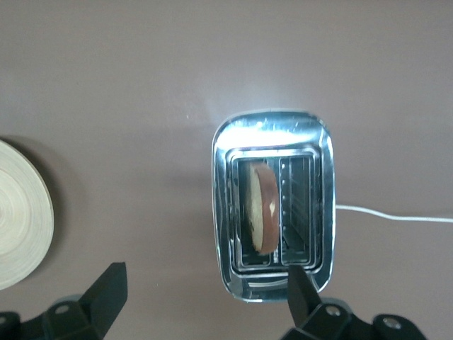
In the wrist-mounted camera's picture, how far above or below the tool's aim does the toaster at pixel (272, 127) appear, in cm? 9.2 up
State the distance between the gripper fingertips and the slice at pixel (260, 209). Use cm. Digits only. 14.4
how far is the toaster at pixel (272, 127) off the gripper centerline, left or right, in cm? 6.5 right
